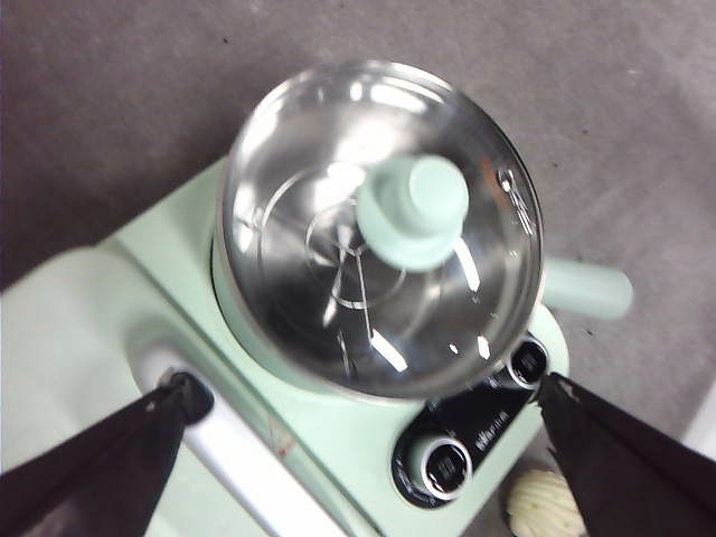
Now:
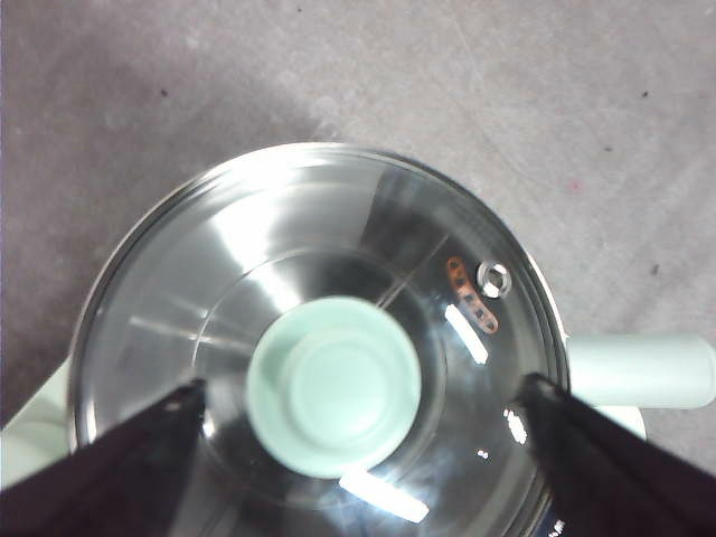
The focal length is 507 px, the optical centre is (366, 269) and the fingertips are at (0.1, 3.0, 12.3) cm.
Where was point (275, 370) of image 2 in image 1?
[382, 186]
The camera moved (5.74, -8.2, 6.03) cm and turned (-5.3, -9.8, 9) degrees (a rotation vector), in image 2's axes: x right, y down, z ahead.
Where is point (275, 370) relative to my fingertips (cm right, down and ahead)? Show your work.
Match in image 1: (382, 186)
Lens distortion: small
Corrected for the turn = (382, 186) rotated by (5.3, 9.8, -9) degrees = (453, 127)
Disparity in y = 127 - 370 = -243 px
Pixels from centre = 127 - 269 = -142 px
Depth = (focal length * move down - pixels from centre * move ahead) / disparity = (507 * (-8.2) - (-142) * 6.03) / (-243) = (-4157.4 - (-856.26)) / (-243) = -3301.14 / (-243) = 13.6 cm
Right of the camera = (x - centre x) * depth / focal length = (275 - 366) * 13.6 / 507 = -2.4 cm
Down from the camera = (y - centre y) * depth / focal length = (370 - 269) * 13.6 / 507 = 2.7 cm
Offset = (right, down, depth) - fingertips = (-2.4, 2.7, 13.6) - (0.1, 3.0, 12.3) = (-2.5, -0.3, 1.3) cm
If I closed now, would that point be between the fingertips? maybe
